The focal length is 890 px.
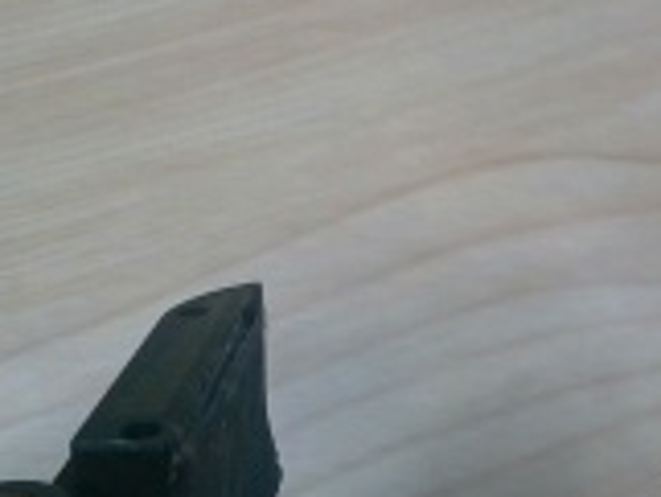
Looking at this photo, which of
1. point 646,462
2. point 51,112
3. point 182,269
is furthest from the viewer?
point 51,112

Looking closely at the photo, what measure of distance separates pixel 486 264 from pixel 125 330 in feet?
0.194

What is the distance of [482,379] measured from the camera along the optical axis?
5.31 inches

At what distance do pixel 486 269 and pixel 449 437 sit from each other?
1.19 inches

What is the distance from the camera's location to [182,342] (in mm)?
91

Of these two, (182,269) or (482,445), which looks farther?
(182,269)

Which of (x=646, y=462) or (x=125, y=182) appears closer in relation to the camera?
(x=646, y=462)

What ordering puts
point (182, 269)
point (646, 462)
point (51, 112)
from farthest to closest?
point (51, 112) > point (182, 269) > point (646, 462)

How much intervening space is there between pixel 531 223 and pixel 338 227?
0.033 m

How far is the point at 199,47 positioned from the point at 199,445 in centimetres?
11.6

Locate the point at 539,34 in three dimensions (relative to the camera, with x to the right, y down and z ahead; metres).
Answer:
(0.041, -0.041, 0.174)

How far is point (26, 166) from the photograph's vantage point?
16.4 centimetres

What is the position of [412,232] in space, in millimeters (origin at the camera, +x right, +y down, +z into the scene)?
(14, -3, 151)

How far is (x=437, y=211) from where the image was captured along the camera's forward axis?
15.3cm

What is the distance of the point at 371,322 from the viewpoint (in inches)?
5.58

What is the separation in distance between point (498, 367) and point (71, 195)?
79mm

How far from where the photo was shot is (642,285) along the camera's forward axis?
142 mm

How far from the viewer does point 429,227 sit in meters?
0.151

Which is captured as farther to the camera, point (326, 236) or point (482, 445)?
point (326, 236)

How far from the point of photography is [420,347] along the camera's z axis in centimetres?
13.9

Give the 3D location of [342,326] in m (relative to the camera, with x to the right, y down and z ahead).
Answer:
(0.002, 0.013, 0.142)

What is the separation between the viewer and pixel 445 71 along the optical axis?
170mm

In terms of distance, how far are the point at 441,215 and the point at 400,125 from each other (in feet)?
0.069
